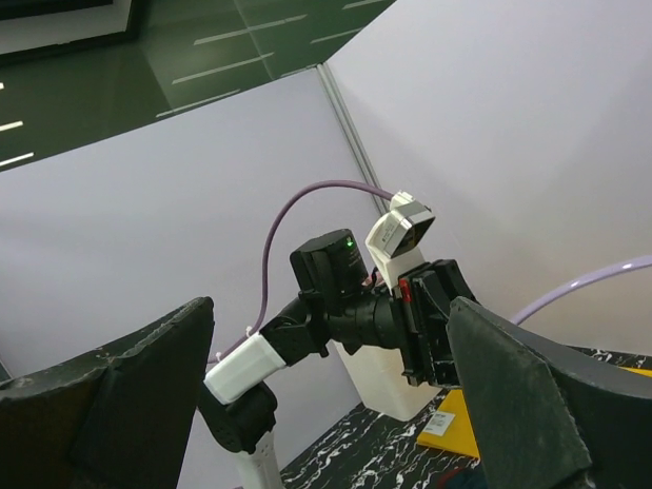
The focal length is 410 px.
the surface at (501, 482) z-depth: 10 cm.
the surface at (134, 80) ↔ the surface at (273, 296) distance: 250 cm.
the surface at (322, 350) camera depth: 46 cm.
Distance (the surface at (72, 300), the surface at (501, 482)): 99 cm.
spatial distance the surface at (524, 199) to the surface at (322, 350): 69 cm.
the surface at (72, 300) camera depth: 89 cm.
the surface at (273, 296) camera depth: 111 cm.
